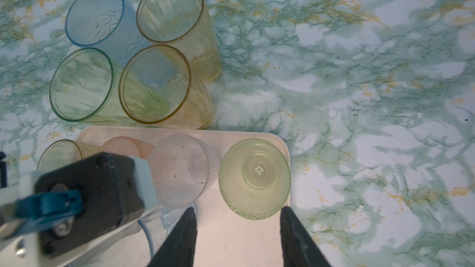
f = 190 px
**Question:** How much must you move, and which ways, to put your fingers on the tray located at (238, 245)?
**Answer:** Right 0.3 centimetres, down 20.7 centimetres, forward 10.3 centimetres.

